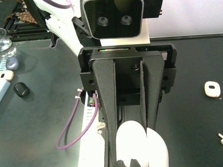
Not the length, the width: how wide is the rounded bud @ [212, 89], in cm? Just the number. 4.8
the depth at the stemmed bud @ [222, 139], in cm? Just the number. 44.0
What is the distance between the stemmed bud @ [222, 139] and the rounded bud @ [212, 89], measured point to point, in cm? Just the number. 15.2
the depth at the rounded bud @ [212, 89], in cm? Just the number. 51.0
